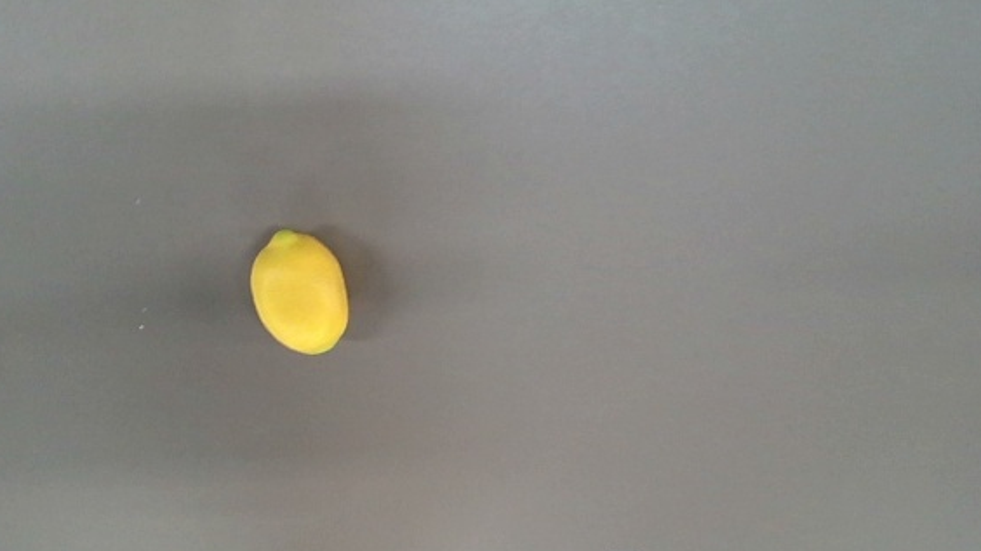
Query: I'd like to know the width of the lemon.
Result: around 0.063 m
